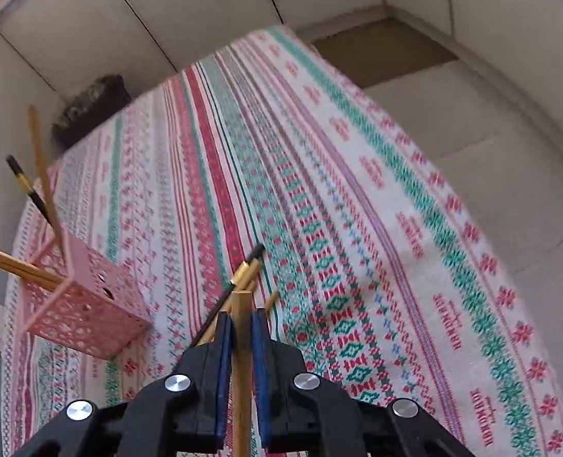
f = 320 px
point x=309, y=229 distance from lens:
26.2 cm
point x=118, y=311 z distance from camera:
22.8 cm
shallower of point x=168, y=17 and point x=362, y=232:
Point x=362, y=232
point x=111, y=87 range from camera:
75.7 cm
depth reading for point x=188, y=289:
27.0 cm
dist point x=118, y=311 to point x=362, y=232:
20.6 cm
